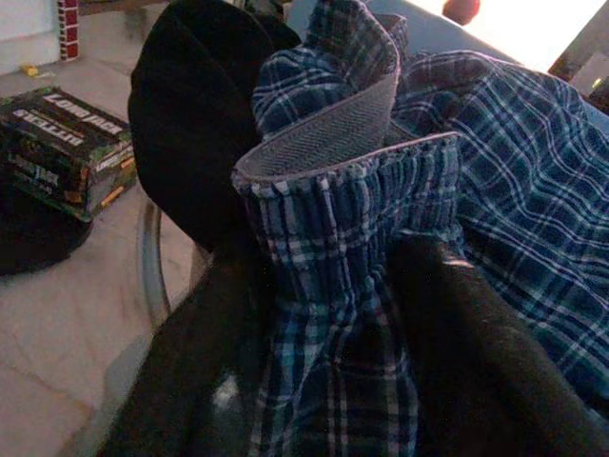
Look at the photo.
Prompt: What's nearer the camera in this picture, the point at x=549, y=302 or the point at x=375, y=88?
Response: the point at x=375, y=88

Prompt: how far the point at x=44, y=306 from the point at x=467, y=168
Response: roughly 791 mm

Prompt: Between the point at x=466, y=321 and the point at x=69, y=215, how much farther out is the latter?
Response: roughly 745 mm

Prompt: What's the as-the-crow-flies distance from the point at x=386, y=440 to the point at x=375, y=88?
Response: roughly 79 mm

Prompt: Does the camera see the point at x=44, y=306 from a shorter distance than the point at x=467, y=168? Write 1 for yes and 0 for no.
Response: 0

